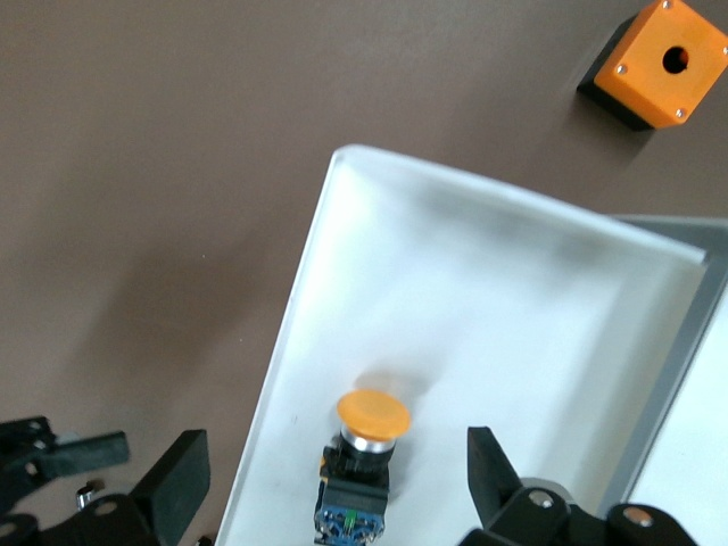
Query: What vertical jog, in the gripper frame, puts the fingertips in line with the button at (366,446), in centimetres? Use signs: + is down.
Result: 3.1
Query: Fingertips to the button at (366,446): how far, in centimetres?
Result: 5.9
